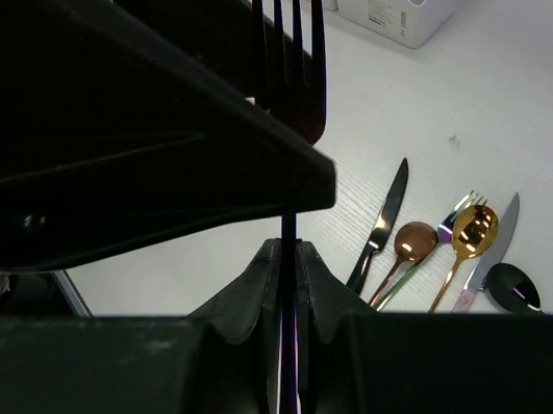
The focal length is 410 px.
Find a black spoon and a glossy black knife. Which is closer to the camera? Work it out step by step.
Black spoon: pixel (512, 289), depth: about 36.8 cm
Glossy black knife: pixel (390, 209), depth: about 44.7 cm
Comparison: 36.8 < 44.7
Closer to the camera: black spoon
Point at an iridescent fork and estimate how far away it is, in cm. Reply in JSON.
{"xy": [445, 229], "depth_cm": 42.4}
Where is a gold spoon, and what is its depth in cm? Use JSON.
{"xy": [477, 224], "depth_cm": 39.7}
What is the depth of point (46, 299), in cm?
48.3
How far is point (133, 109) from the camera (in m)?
0.085
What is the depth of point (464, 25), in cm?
55.0
